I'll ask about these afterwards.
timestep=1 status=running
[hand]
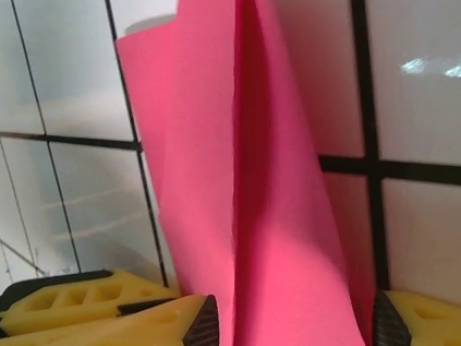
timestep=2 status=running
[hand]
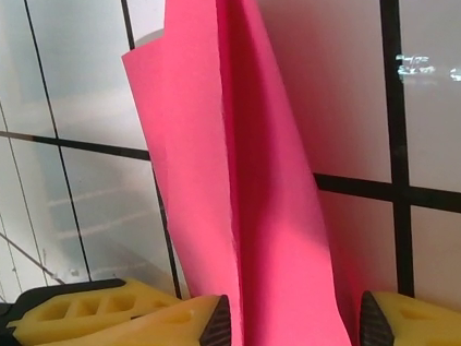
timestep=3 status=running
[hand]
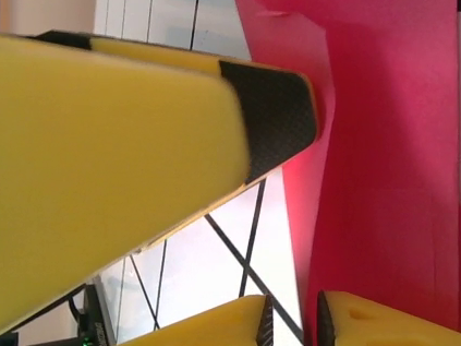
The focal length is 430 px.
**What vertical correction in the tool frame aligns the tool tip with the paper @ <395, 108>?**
Up: 39 mm.

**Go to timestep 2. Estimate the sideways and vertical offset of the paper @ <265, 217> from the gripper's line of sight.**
Left: 7 mm, then up: 11 mm.

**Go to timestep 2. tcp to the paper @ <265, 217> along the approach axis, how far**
Approximately 21 mm.

